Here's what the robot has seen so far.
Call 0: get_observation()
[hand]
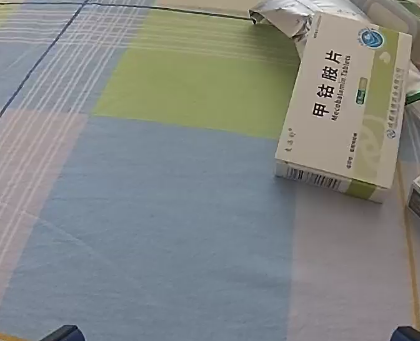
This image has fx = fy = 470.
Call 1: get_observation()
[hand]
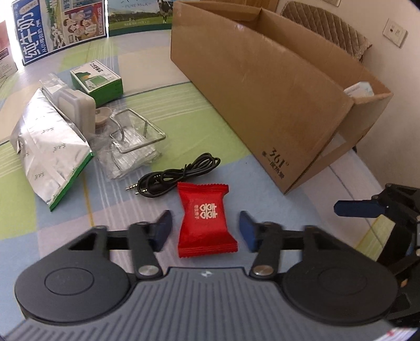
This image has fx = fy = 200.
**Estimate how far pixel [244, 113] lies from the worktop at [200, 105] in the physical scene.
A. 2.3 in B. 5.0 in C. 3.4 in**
C

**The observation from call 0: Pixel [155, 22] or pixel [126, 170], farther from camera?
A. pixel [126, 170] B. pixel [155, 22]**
B

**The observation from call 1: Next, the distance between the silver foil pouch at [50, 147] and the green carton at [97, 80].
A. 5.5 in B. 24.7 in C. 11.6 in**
A

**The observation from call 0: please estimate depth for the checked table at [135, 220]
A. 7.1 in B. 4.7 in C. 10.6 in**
C

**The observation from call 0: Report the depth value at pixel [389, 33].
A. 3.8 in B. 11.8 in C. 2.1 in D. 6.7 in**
B

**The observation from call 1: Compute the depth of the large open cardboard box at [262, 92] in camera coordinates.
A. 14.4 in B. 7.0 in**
B

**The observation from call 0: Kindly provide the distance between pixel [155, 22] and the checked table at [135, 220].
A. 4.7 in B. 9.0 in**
B

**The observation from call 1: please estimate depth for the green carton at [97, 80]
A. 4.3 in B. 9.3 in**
B

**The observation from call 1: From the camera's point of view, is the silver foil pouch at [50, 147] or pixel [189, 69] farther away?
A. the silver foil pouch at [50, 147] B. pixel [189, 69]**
B

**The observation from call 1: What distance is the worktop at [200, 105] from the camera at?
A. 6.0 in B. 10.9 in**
B

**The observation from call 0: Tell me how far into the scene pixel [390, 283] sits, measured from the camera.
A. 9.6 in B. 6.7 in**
A

